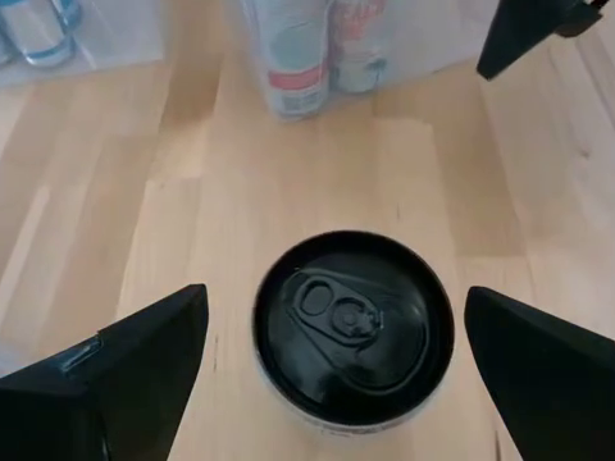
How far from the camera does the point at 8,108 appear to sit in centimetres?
38.8

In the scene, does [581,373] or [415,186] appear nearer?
[581,373]

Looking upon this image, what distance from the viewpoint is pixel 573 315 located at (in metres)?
0.270

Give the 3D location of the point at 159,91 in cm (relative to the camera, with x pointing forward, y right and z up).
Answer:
(39.0, -14.2, 13.3)

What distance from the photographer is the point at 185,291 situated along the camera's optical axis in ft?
0.326

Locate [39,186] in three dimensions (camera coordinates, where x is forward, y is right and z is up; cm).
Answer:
(34.0, -22.8, 3.8)

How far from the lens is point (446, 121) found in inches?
13.99

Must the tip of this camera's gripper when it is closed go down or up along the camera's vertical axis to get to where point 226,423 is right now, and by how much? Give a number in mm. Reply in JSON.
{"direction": "down", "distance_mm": 95}

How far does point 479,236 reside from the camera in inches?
11.82

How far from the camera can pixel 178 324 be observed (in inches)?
3.33

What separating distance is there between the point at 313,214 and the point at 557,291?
0.172 metres

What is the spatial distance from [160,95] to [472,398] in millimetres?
356

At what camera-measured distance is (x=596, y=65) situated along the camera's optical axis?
0.379 m

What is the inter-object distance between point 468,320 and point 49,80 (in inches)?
18.13

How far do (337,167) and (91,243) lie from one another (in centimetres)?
20.1

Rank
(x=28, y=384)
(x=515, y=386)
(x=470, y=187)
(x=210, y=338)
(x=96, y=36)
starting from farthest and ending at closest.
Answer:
(x=96, y=36) > (x=470, y=187) > (x=210, y=338) > (x=515, y=386) > (x=28, y=384)

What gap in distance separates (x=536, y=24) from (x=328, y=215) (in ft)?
0.568

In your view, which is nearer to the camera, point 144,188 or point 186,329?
point 186,329

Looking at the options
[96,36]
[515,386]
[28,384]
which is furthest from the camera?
[96,36]

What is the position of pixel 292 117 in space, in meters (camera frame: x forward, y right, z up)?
(0.361, -0.013, 0.098)

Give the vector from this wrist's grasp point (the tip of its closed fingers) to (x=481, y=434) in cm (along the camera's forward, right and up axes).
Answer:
(12.8, 9.4, -9.6)

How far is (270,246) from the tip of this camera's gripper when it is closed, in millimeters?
196

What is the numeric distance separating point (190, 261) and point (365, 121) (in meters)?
0.189

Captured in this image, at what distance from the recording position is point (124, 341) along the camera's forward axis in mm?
71

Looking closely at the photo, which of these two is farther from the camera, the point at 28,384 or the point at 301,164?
the point at 301,164

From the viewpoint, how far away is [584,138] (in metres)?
0.340

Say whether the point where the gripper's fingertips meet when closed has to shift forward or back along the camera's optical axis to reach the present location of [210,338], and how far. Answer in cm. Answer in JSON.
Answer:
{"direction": "forward", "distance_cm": 16.1}
